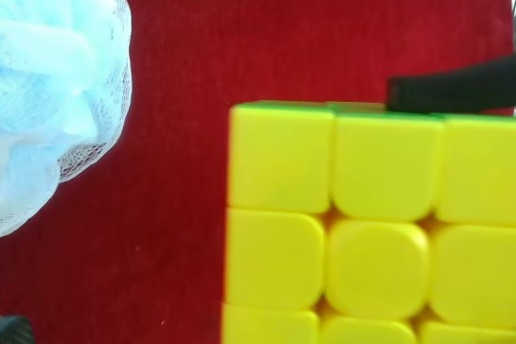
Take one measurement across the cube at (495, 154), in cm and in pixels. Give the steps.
True size ~ 2.0 cm
Edge pixels: (490, 224), (498, 117)
Apparent size = sqrt((498 - 490)**2 + (224 - 117)**2) = 107 px
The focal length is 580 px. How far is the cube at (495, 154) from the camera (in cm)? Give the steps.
Depth = focal length * true size / apparent size = 580 * 2.0 / 107 = 10.8 cm
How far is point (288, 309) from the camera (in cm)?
11.9
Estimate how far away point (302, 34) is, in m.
0.445
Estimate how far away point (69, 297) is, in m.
0.325
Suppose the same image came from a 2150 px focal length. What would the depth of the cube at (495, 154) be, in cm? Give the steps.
Depth = focal length * true size / apparent size = 2150 * 2.0 / 107 = 40.2 cm
